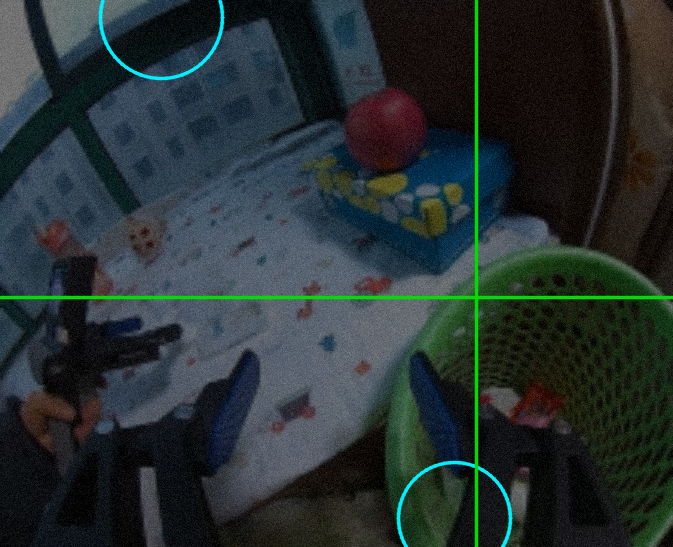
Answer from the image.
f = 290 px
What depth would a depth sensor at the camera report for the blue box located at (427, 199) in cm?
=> Roughly 22.5cm.
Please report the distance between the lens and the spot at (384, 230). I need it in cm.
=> Roughly 31.4cm.
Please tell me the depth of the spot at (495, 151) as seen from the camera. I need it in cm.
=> Roughly 25.0cm.
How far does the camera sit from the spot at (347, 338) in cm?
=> Roughly 25.8cm.
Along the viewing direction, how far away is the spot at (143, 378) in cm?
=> Roughly 29.9cm.
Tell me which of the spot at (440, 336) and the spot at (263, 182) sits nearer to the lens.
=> The spot at (440, 336).
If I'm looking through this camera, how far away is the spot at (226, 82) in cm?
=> Roughly 63.0cm.
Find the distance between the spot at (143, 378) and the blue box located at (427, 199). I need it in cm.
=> Roughly 39.1cm.
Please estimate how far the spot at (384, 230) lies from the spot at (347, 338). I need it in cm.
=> Roughly 12.8cm.
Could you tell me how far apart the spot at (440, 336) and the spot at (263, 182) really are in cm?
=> Roughly 53.1cm.
